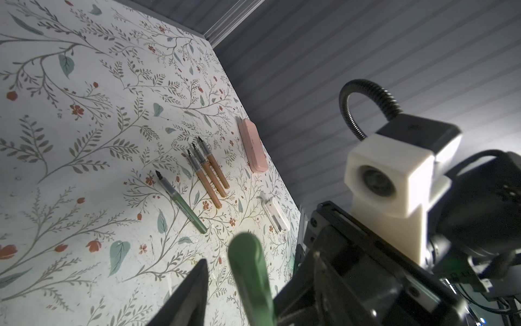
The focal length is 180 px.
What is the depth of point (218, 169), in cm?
39.2
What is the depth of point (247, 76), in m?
0.697
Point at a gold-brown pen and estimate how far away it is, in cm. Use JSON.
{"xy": [205, 147], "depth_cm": 38.6}
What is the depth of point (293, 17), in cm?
59.8
